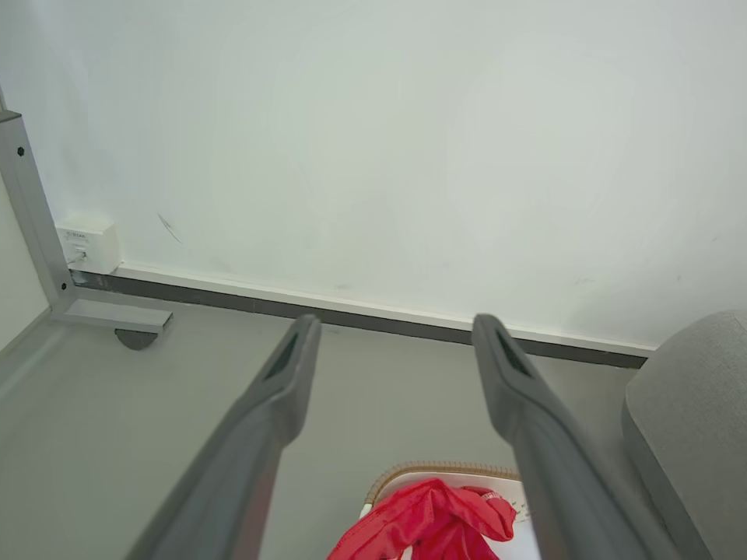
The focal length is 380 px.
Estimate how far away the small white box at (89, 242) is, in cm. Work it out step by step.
Actual size: about 11.0 cm
Edge pixels: (82, 216), (98, 273)
Size in pixels = sqrt((98 - 82)^2 + (273 - 216)^2) = 59 px
Distance = focal length * actual size / size in pixels = 380 * 11.0 / 59 = 70.8 cm
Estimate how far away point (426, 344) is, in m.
0.866
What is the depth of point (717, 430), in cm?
49.4
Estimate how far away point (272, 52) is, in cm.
56.0
